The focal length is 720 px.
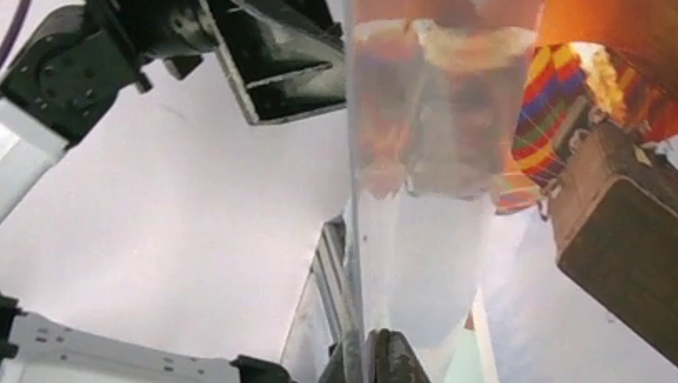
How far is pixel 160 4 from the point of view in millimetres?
447

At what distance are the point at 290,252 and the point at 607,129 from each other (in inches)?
23.36

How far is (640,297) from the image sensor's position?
373mm

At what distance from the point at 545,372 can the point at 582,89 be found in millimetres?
183

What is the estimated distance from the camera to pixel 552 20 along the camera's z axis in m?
0.506

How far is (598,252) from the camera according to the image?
16.28 inches

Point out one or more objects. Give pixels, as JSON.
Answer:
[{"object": "clear sheet", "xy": [437, 102]}]

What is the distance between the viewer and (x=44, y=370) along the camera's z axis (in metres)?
0.562

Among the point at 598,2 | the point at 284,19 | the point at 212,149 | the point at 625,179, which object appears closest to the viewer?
the point at 284,19

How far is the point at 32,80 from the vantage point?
1.527ft

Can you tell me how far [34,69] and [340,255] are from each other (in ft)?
1.554

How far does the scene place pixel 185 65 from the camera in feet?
1.603

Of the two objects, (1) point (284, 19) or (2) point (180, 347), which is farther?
(2) point (180, 347)

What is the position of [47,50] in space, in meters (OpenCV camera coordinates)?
(-0.178, -0.085, 0.459)

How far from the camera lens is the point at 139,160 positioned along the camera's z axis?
33.43 inches

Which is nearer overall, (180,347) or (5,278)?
(5,278)

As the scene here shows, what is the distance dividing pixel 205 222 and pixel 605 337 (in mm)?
608

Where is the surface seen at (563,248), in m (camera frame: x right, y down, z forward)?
(0.143, 0.037, 0.445)
